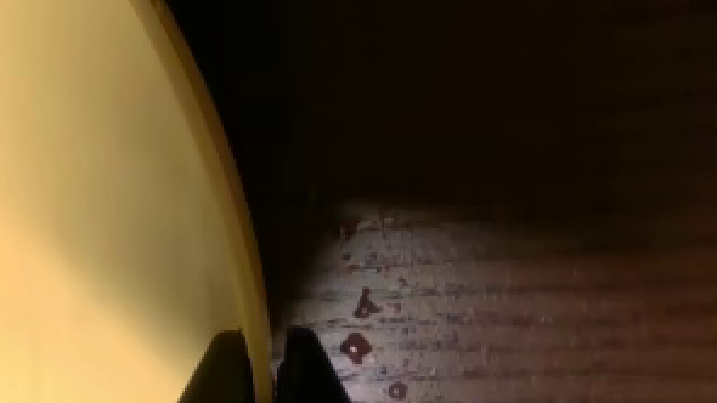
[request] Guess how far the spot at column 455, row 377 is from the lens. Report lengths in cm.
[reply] The camera is 12.4 cm from the spot at column 455, row 377.
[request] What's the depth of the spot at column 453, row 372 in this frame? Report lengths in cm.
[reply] It's roughly 12.3 cm from the lens.
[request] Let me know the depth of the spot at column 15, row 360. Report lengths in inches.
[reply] The depth is 4.5 in.
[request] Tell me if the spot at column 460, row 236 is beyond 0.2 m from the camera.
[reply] no
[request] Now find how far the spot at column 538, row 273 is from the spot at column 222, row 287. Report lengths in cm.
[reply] Roughly 4.5 cm.
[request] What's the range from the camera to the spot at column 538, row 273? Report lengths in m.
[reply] Looks like 0.117 m.
